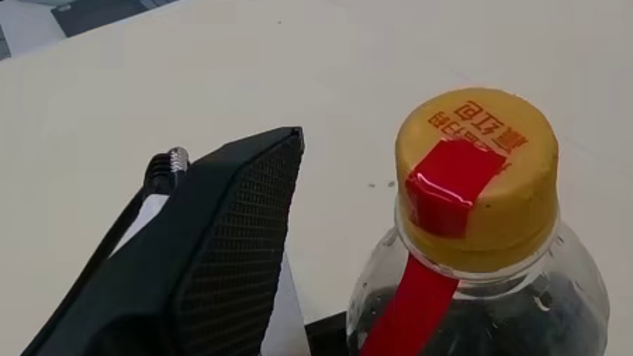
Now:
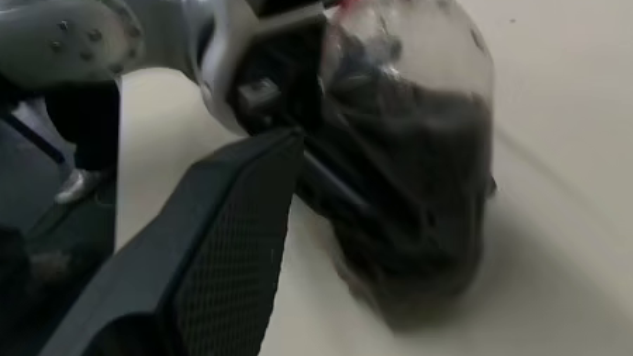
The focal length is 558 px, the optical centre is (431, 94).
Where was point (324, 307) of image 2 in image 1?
out of view
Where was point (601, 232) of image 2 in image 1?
out of view
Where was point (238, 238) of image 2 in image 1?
on the gripper
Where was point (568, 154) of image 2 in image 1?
out of view
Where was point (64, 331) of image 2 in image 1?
on the gripper
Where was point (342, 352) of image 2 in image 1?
out of view
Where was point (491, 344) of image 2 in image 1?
out of view
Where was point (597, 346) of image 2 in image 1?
out of view
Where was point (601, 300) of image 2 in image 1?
out of view
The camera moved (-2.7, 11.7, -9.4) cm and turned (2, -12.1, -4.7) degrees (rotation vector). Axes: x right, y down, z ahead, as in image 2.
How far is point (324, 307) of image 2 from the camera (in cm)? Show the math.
Same point in image 1: out of view, so can't triangulate
Depth ≈ 22.4 cm
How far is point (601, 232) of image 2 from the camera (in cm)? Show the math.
Same point in image 1: out of view, so can't triangulate
Depth ≈ 23.9 cm
